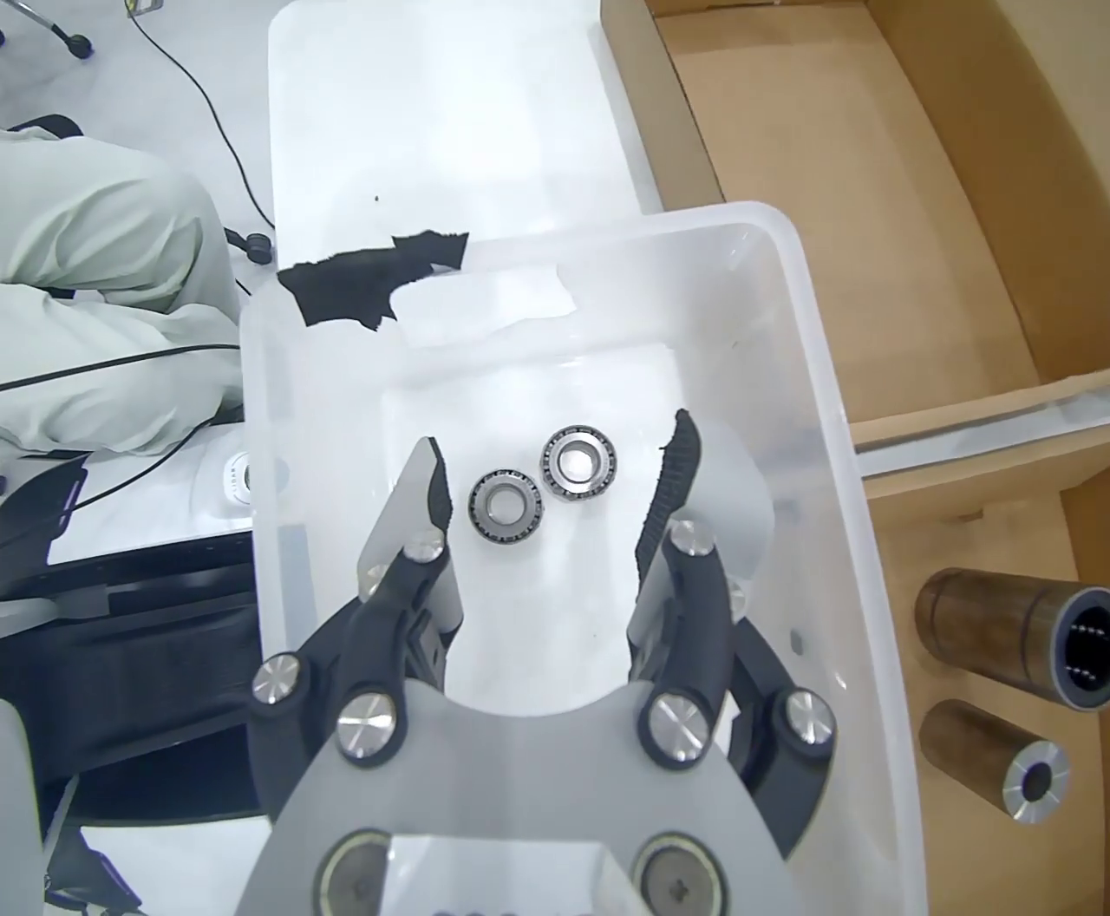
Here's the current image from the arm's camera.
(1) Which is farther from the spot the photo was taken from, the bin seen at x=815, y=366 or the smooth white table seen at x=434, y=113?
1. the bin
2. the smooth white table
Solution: 2
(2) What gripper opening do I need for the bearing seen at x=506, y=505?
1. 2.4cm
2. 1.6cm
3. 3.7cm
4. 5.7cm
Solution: 3
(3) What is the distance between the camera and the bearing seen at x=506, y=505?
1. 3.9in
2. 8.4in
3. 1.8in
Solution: 2
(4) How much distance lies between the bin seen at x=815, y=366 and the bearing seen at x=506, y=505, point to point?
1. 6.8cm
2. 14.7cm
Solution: 2
